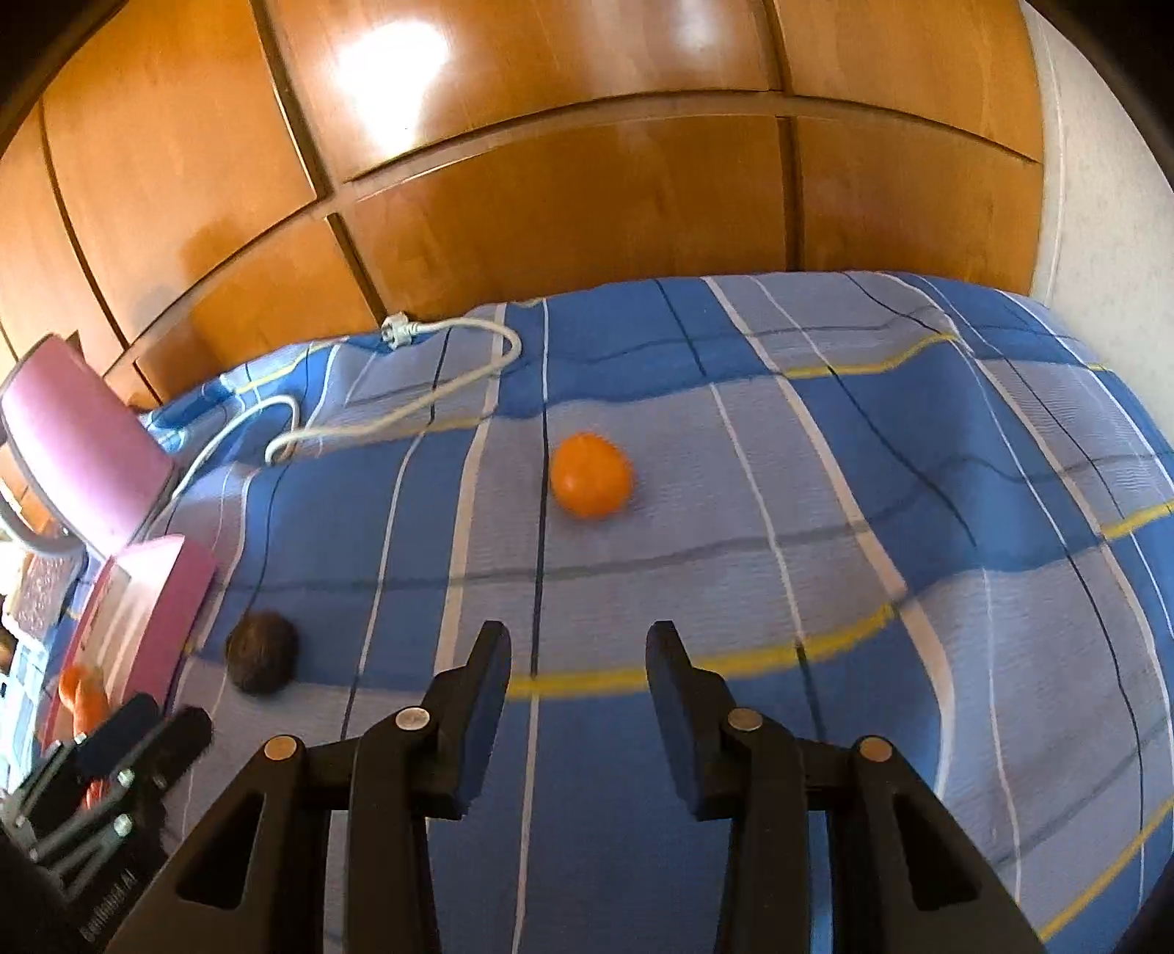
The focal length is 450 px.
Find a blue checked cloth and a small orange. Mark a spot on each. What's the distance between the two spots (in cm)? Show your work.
Blue checked cloth: at (899, 475), depth ≈ 16.0 cm
Small orange: at (588, 468), depth ≈ 17.9 cm
Gap across the image ≈ 13.6 cm
Depth gap = 17.9 − 16.0 = 1.9 cm
Total distance = √(gap across the image² + depth gap²) = √(13.6² + 1.9²) = 13.7 cm
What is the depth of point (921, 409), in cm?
17.3
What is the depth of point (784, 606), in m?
0.15
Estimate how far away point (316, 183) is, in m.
0.26
